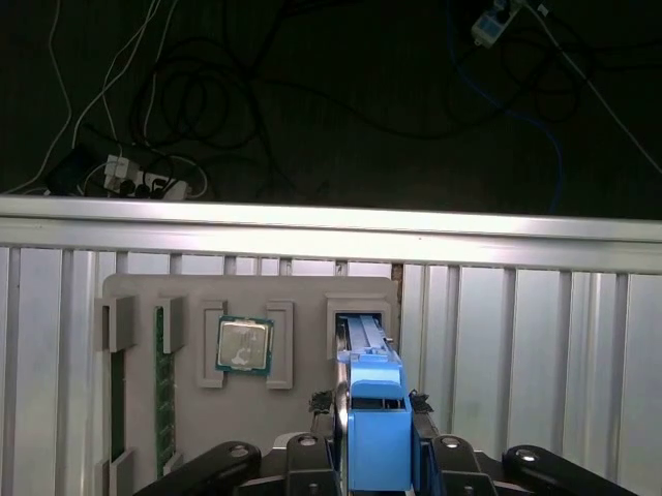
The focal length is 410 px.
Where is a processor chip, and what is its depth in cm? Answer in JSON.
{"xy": [244, 338], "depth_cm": 27.1}
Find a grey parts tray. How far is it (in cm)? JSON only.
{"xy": [221, 407], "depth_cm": 28.4}
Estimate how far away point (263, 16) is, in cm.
109.6
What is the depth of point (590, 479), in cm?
9.8
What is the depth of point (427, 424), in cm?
13.1
